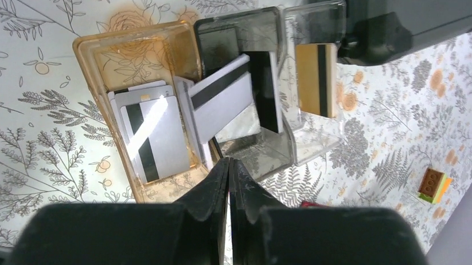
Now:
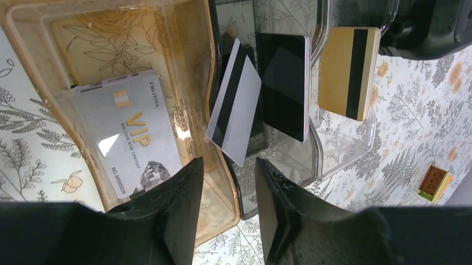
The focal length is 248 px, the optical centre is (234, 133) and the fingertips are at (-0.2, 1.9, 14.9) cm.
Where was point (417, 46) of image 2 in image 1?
[363, 55]
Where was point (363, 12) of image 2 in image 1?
[325, 31]
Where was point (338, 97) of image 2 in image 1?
[312, 100]
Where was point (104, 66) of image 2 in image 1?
[127, 78]
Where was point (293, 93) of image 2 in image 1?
[270, 97]
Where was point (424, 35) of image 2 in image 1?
[365, 46]
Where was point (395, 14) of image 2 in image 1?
[344, 32]
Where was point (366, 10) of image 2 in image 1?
[326, 30]
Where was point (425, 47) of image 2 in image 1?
[370, 55]
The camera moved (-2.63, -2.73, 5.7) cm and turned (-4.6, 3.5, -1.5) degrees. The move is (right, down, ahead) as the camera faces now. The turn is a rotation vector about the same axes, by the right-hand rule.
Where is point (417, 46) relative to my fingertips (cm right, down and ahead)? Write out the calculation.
Match in image 1: (363, 55)
Lens distortion: small
With the camera's turn undone = (363, 55) rotated by (4.6, -3.5, 1.5) degrees = (350, 38)
Parallax in x = 350 − 417 = -67 px
Pixels from centre = 350 − 234 = 116 px
Depth = (focal length × move right − pixels from centre × move ahead) / parallax = (248 × (-2.63) − 116 × 5.7) / (-67) = (-652.24 − 661.2) / (-67) = -1313.44 / (-67) = 19.6 cm
Right of the camera ≈ 14.8 cm
Down from the camera ≈ -7.0 cm
From the fingertips = (right, down, depth) − fingertips = (14.8, -7.0, 19.6) − (-0.2, 1.9, 14.9) = (15.0, -8.9, 4.7) cm
Would the fingertips close on that exact spot? no
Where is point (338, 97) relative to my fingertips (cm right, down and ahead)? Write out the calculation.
Match in image 1: (312, 100)
Lens distortion: small
With the camera's turn undone = (312, 100) rotated by (4.6, -3.5, 1.5) degrees = (298, 82)
Parallax in x = 298 − 338 = -40 px
Pixels from centre = 298 − 234 = 64 px
Depth = (focal length × move right − pixels from centre × move ahead) / parallax = (248 × (-2.63) − 64 × 5.7) / (-40) = (-652.24 − 364.8) / (-40) = -1017.04 / (-40) = 25.4 cm
Right of the camera = (x − centre x) × depth / focal length = (338 − 234) × 25.4 / 248 = 10.7 cm
Down from the camera = (y − centre y) × depth / focal length = (97 − 133) × 25.4 / 248 = -3.7 cm
From the fingertips = (right, down, depth) − fingertips = (10.7, -3.7, 25.4) − (-0.2, 1.9, 14.9) = (10.9, -5.6, 10.5) cm
Would the fingertips close on that exact spot? no
